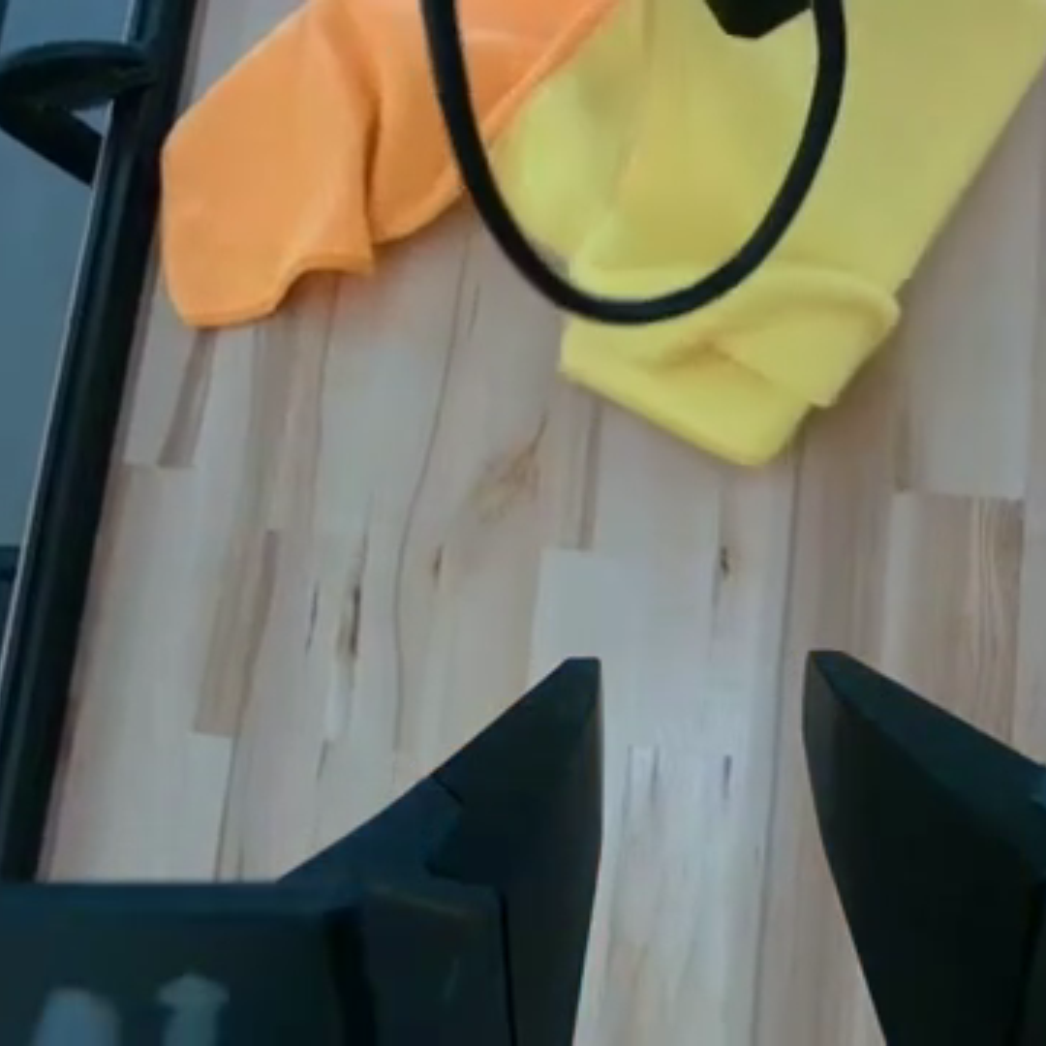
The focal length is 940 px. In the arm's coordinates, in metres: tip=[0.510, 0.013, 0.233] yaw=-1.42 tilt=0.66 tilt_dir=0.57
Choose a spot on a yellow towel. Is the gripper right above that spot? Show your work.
Yellow towel: pixel (893, 146)
Spot straight below the gripper: (844, 742)
Gap right in the picture ≈ 0.033 m
Gap up in the picture ≈ 0.202 m
Picture right, in the arm's axes = (cos(yaw), sin(yaw)) = (cos(-1.42), sin(-1.42)) = (0.150, -0.989)
Picture up, in the arm's axes = (-sin(yaw), cos(yaw)) = (0.989, 0.150)
Move = gap right * picture right + gap up * picture up = 0.033 * (0.150, -0.989) + 0.202 * (0.989, 0.150) = (0.205, -0.002) m
Target = tip + move = (0.510, 0.013) + (0.205, -0.002) = (0.715, 0.011) m
Length of the move = sqrt(0.205^2 + (-0.002)^2) = 0.205 m
Lined up (within 0.02 m)? 0.205 >= 0.02, so no
